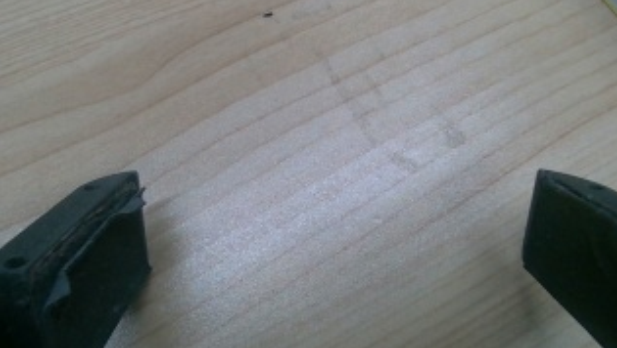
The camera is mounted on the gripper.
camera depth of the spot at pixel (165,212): 10 cm
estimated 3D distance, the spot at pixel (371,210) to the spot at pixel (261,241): 3 cm
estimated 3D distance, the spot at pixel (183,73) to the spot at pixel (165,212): 4 cm
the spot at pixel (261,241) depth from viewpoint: 10 cm
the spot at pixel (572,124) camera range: 12 cm
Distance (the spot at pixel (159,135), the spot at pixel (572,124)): 11 cm
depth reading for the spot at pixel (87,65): 12 cm
